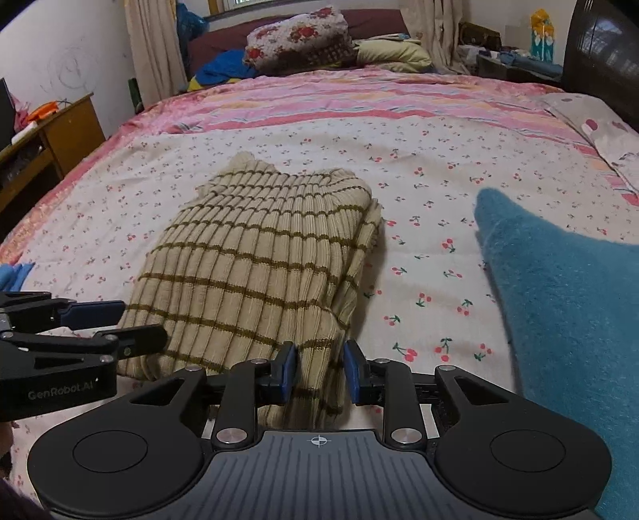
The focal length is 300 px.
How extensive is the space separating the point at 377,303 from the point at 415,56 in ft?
5.11

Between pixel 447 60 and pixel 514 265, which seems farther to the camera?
pixel 447 60

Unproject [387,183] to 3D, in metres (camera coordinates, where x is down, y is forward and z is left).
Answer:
(-0.115, 0.353, -0.082)

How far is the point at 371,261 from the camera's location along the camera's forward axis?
0.26 m

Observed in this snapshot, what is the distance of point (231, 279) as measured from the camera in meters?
0.19

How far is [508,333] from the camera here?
7.61 inches

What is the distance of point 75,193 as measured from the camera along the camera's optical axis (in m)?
0.50

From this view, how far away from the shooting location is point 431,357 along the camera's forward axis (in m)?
0.20

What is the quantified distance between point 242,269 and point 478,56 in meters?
1.93

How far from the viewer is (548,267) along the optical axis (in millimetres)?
153

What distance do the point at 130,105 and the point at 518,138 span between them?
2619 mm

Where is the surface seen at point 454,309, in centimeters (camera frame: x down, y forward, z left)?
(2.5, 21.5, -10.4)

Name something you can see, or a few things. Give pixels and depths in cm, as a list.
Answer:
- teal garment [567, 304]: 13.1 cm

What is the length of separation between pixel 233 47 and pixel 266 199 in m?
2.07

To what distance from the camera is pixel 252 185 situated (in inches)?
11.28

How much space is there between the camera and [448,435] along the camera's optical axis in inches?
2.15

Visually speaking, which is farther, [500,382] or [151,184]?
[151,184]

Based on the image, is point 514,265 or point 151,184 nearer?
point 514,265
